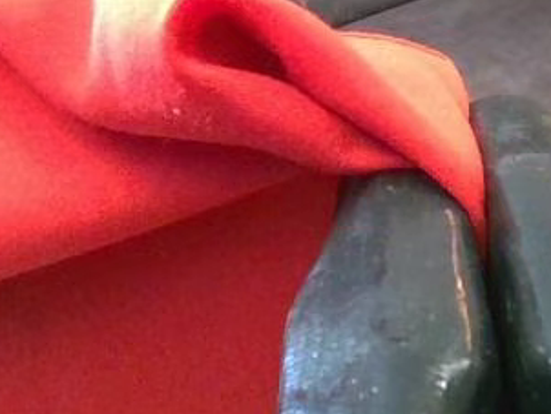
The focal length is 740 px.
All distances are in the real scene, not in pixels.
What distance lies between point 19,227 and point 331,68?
0.041 meters

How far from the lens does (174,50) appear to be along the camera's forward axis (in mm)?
69

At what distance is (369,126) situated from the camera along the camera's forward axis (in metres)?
0.070

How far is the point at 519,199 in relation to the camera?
66 millimetres

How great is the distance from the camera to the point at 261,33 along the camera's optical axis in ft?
0.230

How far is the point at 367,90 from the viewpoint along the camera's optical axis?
0.228 feet

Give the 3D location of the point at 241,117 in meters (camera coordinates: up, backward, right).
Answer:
(0.008, -0.070, -0.003)

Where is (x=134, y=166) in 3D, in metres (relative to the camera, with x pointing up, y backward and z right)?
(0.005, -0.085, -0.016)

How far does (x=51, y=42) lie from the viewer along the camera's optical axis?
0.087m

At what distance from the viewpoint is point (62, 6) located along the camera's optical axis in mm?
87

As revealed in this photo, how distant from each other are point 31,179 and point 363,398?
0.163 feet

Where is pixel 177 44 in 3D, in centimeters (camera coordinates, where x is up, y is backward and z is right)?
(1.5, -7.0, -0.9)

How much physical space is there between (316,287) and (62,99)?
40 millimetres

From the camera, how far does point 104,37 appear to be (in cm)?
7.9

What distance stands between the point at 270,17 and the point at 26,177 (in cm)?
3.6

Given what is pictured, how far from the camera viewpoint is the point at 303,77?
69mm
